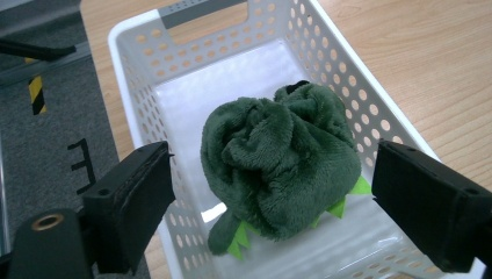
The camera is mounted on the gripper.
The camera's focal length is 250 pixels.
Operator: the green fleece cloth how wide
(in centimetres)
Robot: 10.7
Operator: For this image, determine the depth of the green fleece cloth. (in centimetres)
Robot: 14.6
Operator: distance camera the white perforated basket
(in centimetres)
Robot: 28.0
